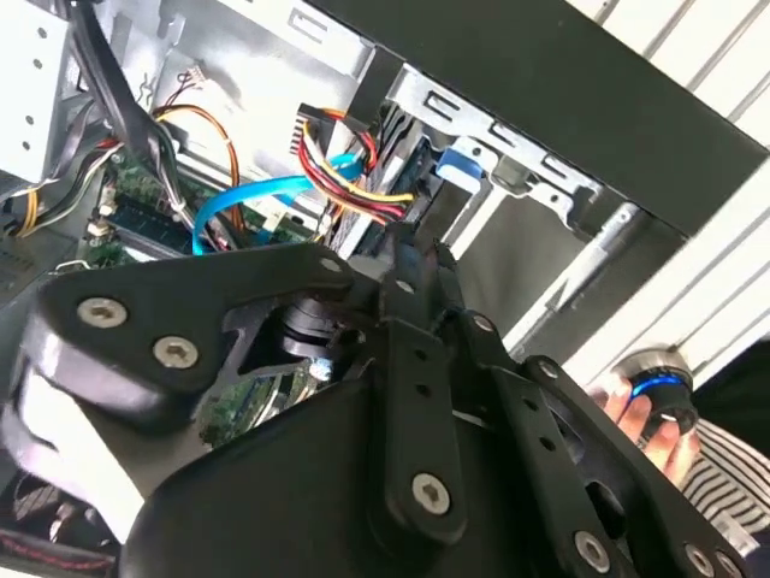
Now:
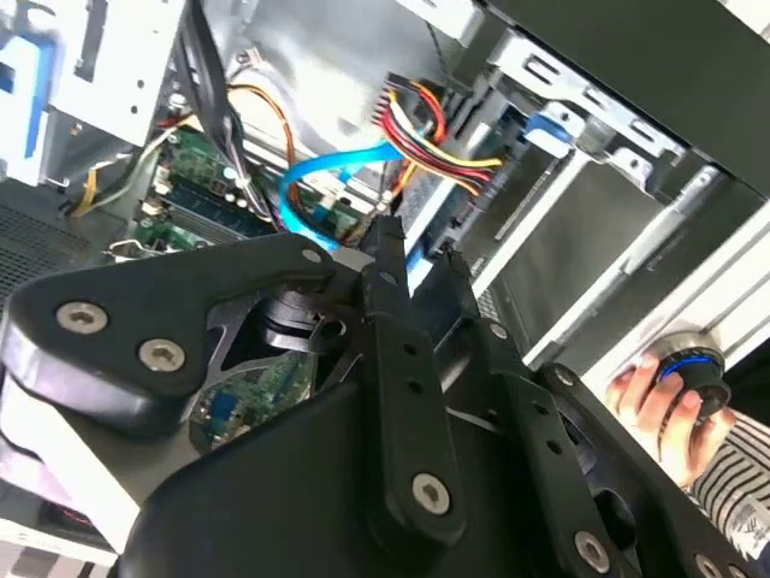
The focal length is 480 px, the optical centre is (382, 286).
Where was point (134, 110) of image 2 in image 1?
[26, 146]
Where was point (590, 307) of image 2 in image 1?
[518, 343]
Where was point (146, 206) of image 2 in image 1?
[91, 227]
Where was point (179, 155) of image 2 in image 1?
[125, 175]
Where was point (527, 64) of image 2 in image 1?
[426, 100]
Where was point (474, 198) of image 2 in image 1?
hidden
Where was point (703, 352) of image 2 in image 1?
[671, 371]
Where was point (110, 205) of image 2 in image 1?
[57, 224]
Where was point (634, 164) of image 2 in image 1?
[554, 199]
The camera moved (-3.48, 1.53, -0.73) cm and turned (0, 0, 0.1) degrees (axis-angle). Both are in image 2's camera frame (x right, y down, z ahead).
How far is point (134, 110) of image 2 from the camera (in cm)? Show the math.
Same point in image 1: (26, 146)
Lens distortion: small
Corrected for the turn = (26, 146) rotated by (0, 0, -0.1) degrees = (26, 147)
Parallax in x = 26 - 134 = -108 px
Pixels from centre = 26 - 382 = -356 px
Depth = (focal length * move right - pixels from centre * move ahead) / parallax = (480 * (-3.48) - (-356) * (-0.73)) / (-108) = (-1670.4 - 259.88) / (-108) = -1930.28 / (-108) = 17.9 cm
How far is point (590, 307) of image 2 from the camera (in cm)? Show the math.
Same point in image 1: (518, 343)
Lens distortion: small
Corrected for the turn = (518, 343) rotated by (0, 0, -0.1) degrees = (518, 343)
Parallax in x = 518 - 590 = -72 px
Pixels from centre = 518 - 382 = 136 px
Depth = (focal length * move right - pixels from centre * move ahead) / parallax = (480 * (-3.48) - 136 * (-0.73)) / (-72) = (-1670.4 - (-99.28)) / (-72) = -1571.12 / (-72) = 21.8 cm
